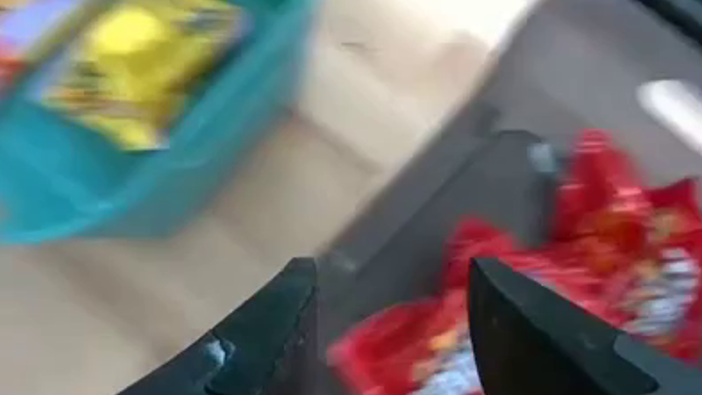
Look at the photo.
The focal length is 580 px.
foreground pick, the grey-brown plastic bin at column 568, row 68 vs pixel column 515, row 347: Pixel column 515, row 347
depth to pixel column 122, row 351: 21.9 cm
Euclidean pixel column 543, row 140–the grey-brown plastic bin at column 568, row 68: 5.7 cm
pixel column 697, row 363 depth estimate: 20.9 cm
Euclidean distance pixel column 217, row 54 to pixel column 697, row 363: 21.6 cm
